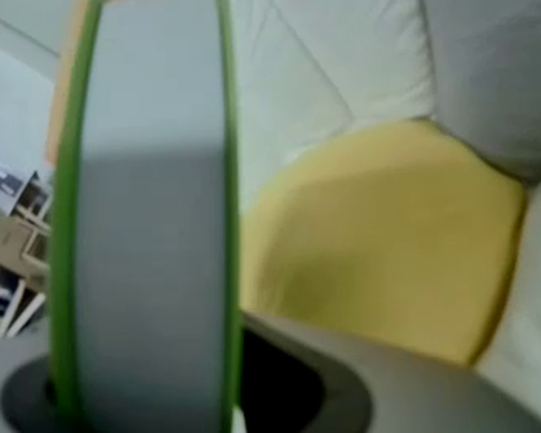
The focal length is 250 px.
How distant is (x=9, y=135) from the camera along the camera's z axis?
155.5cm

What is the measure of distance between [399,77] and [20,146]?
3.226m

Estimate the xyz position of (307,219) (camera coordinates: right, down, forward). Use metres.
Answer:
(0.049, 0.005, 0.343)

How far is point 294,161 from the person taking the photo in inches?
16.24

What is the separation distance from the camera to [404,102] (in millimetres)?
275

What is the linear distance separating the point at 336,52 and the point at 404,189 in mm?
170

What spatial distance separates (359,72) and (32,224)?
9.789ft

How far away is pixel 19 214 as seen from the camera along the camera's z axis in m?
1.725

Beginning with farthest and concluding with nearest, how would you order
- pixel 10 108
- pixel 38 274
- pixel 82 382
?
1. pixel 38 274
2. pixel 10 108
3. pixel 82 382

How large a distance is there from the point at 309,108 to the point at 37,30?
6.390 ft

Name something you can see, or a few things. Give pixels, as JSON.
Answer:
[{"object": "book", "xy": [145, 256]}]

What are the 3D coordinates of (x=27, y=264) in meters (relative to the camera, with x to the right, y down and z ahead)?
(-2.429, 0.596, 1.756)

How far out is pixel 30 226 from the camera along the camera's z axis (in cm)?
180.2

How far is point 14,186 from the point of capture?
176.0 centimetres

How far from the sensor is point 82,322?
53 mm

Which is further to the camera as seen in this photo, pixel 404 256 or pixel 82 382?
pixel 404 256

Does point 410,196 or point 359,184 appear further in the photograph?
point 359,184

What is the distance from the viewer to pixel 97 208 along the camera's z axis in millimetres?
55
